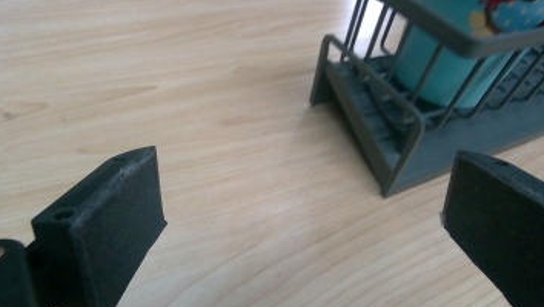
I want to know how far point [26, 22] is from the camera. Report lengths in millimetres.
293

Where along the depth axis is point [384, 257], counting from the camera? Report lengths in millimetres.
177

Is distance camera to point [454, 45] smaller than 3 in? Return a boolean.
False

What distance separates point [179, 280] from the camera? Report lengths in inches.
6.1

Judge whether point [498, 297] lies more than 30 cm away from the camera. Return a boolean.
False

